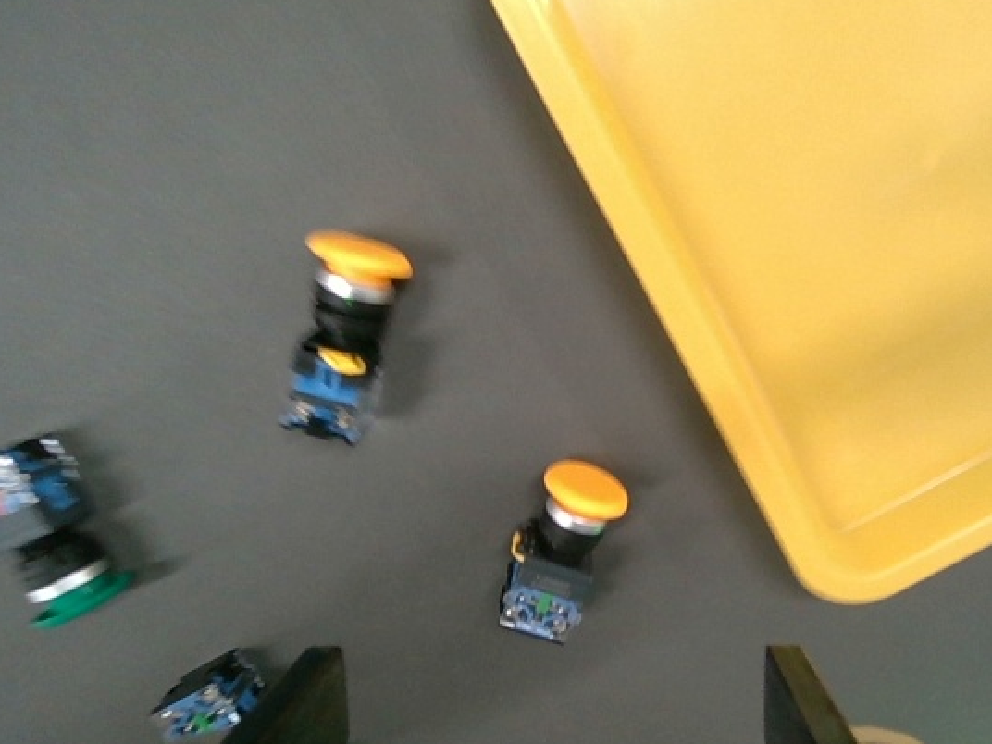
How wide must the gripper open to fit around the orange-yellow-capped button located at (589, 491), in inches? 1.5 inches
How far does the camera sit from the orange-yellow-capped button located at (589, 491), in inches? 12.4 inches
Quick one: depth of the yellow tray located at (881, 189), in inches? 11.9 inches
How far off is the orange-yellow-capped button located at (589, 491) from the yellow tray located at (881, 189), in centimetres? 17.9 centimetres
